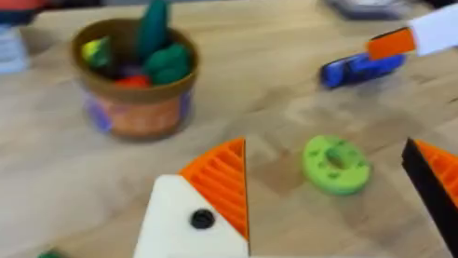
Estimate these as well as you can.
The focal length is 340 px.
> Any idea how wide the green disc @ (x=337, y=167) is? Tell me briefly.
Measured across, the green disc @ (x=337, y=167) comes to 8.8 cm.
> Along the viewing direction, how far away is the green disc @ (x=337, y=167)? Tell me briefly.
The estimated depth of the green disc @ (x=337, y=167) from the camera is 46.1 cm.
> What is the distance between the camera and the bucket? Tell me briefly.
The distance from the camera to the bucket is 36.7 cm.
